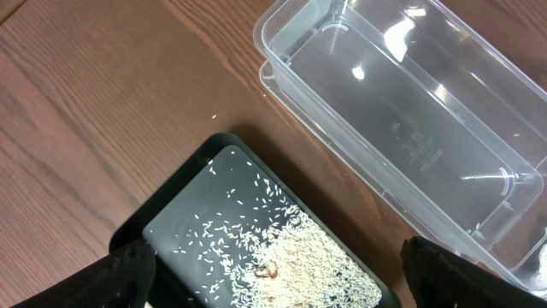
end effector approach distance the black tray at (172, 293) ... 0.142 m
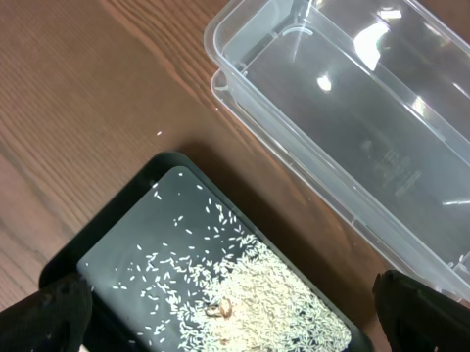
end effector approach distance the black tray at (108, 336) ... 0.141 m
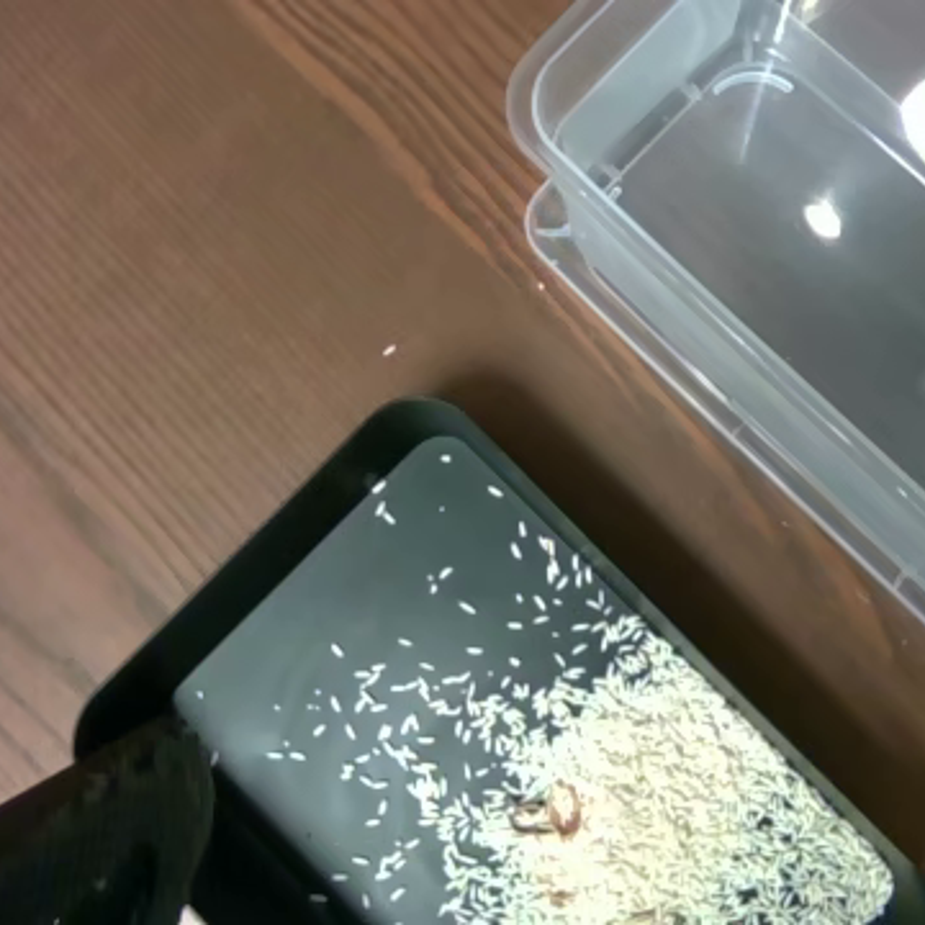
end effector approach distance the black tray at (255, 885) ... 0.141 m
